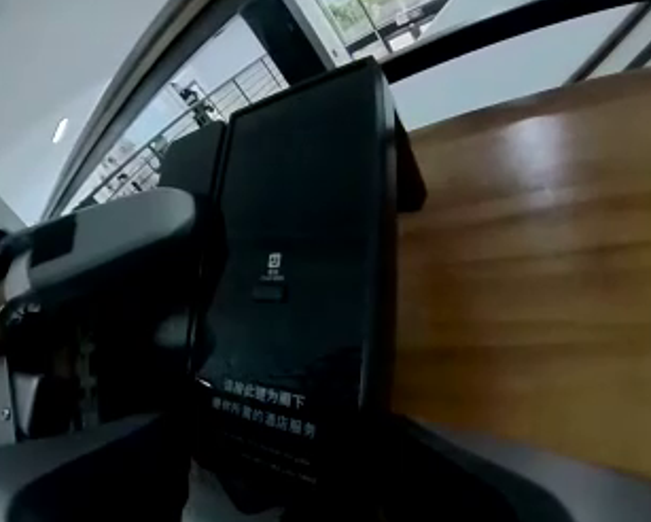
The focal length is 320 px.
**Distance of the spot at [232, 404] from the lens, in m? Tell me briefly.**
It's about 0.095 m away.

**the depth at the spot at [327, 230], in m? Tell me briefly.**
Roughly 0.099 m.

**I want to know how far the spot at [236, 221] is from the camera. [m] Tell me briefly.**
Close to 0.110 m.

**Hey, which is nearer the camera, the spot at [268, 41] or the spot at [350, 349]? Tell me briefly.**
The nearer one is the spot at [350, 349].

